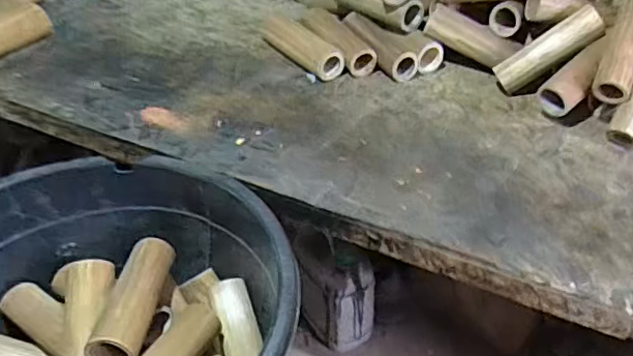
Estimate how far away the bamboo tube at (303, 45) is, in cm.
100.8
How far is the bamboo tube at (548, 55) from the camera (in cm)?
94.1
